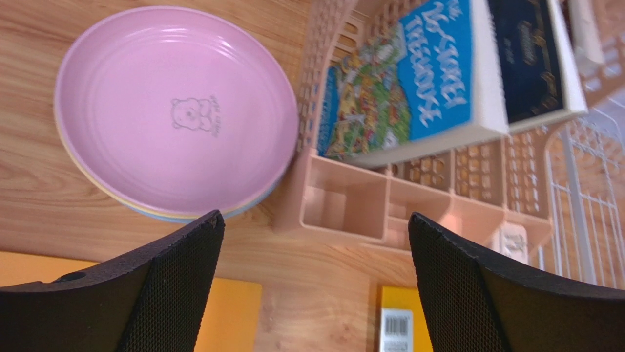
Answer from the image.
Looking at this frame, how far are the fingertips from the plates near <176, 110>? I need it in inches. Number only. -> 8.7
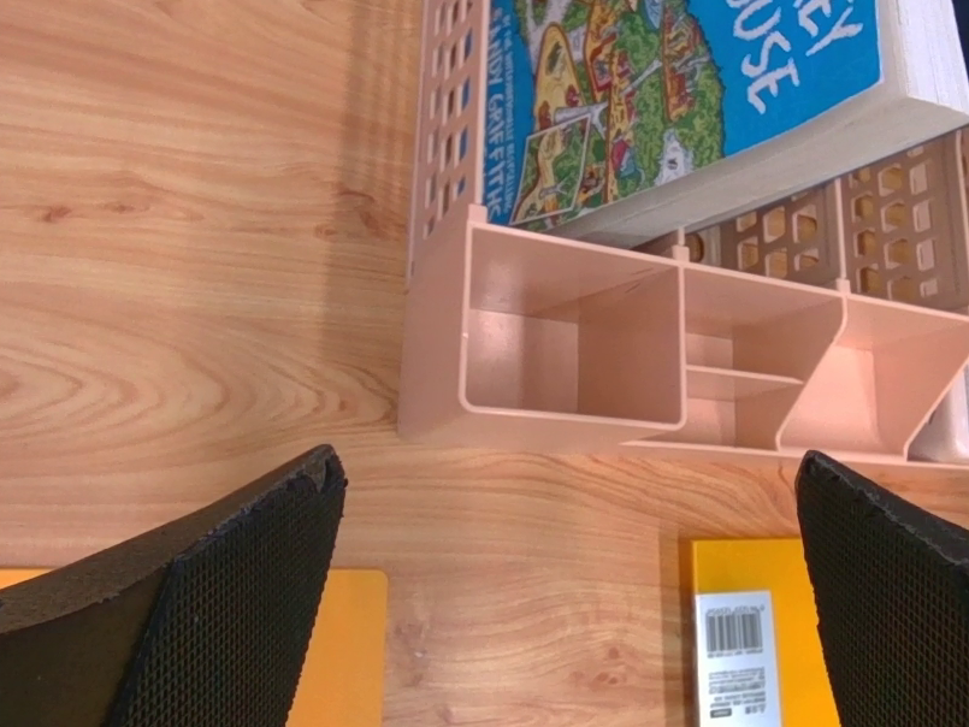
Looking at this frame, how far are the fingertips from the pink-beige organizer near <586, 355>? I need it in inches. Number only. -> 8.2
